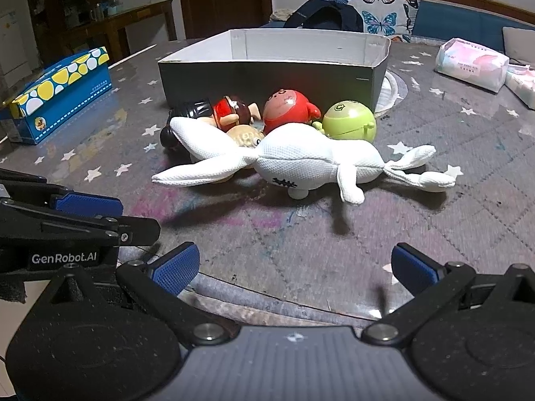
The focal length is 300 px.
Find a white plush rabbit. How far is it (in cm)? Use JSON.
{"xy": [296, 157], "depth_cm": 20.3}
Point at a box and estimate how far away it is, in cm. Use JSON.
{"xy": [70, 85], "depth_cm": 39.9}
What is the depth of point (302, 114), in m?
0.272
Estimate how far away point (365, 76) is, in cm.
27.2
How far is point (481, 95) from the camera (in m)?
0.388
